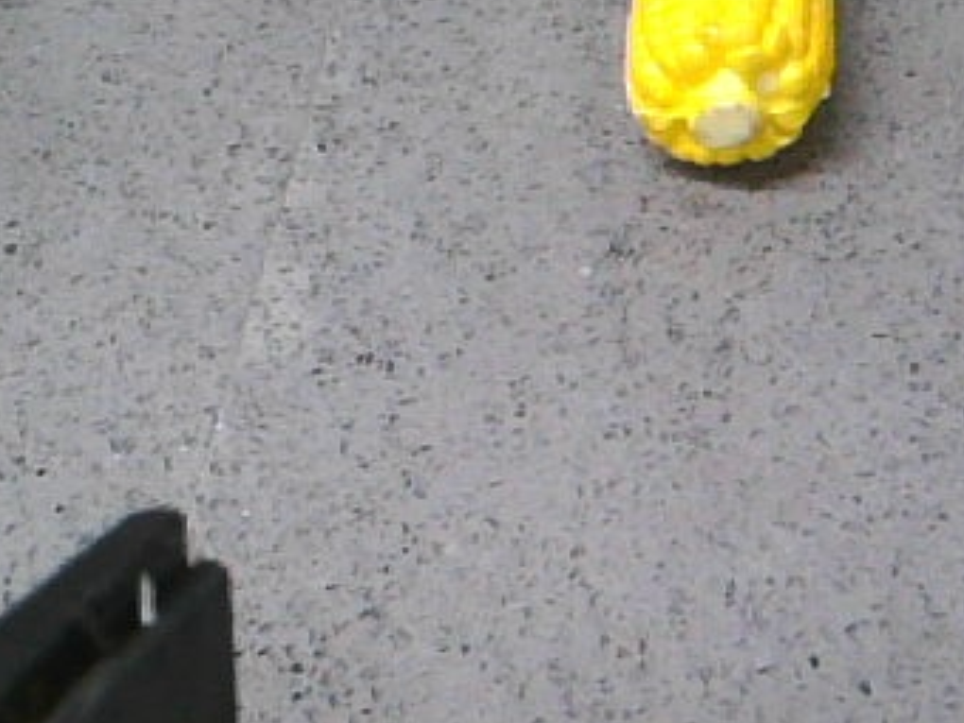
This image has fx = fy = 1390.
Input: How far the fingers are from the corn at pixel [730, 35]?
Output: About 20.6 cm straight-line.
